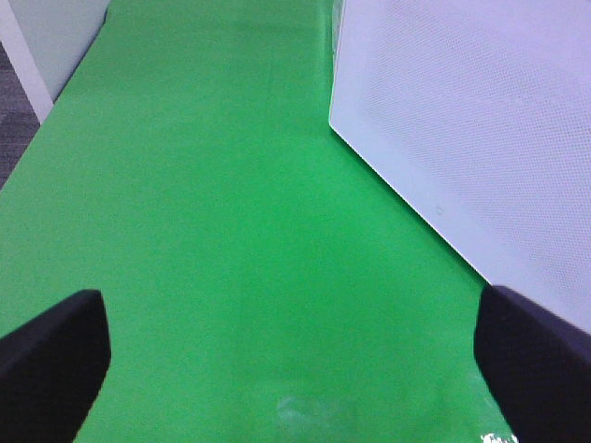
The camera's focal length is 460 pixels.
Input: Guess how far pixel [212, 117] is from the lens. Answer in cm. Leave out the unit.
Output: 55.3
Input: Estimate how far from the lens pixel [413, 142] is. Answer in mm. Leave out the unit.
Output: 416
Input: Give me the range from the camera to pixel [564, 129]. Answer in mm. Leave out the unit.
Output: 284
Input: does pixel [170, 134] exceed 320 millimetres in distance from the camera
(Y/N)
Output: Y
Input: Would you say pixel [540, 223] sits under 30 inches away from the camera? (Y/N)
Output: Y
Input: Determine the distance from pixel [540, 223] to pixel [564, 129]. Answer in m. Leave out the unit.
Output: 0.075
